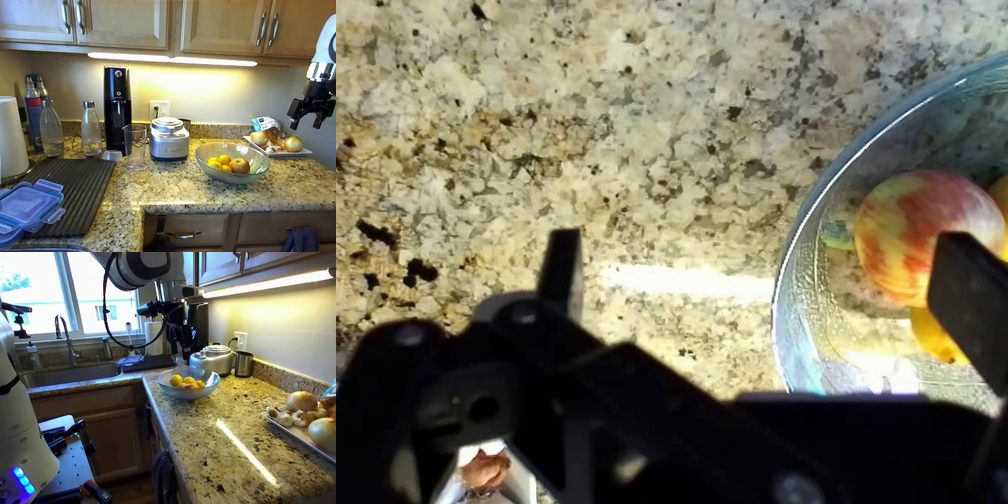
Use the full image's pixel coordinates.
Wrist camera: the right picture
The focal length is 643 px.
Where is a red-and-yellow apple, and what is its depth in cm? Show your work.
Position in the image: (902, 227)
Opposite edges: (865, 272), (980, 188)
Span in the image = √((980 - 865)² + (272 - 188)²) = 142 px
Actual span ≈ 7.9 cm
Depth = focal length · actual span / span in the image = 643 · 7.9 / 142 = 35.8 cm
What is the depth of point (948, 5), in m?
0.38
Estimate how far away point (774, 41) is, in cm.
39.1
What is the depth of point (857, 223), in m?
0.40
